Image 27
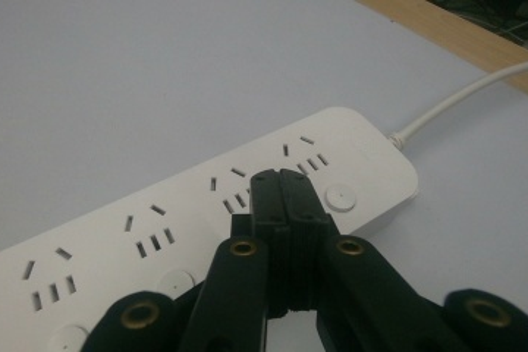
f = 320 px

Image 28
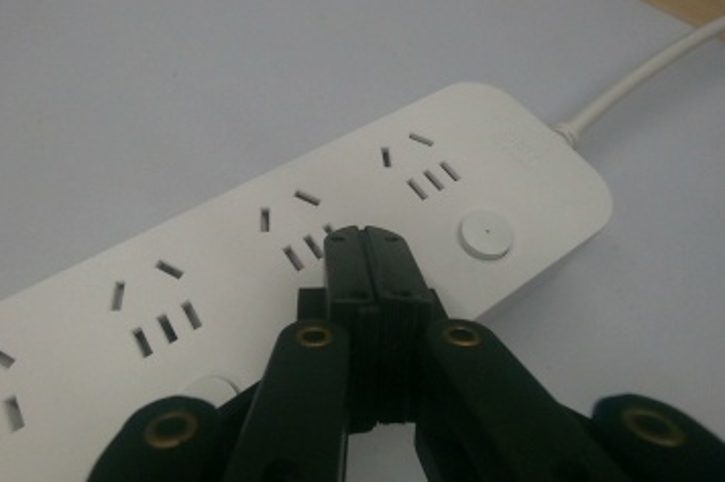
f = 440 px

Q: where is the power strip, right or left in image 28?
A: left
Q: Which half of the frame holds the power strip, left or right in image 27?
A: left
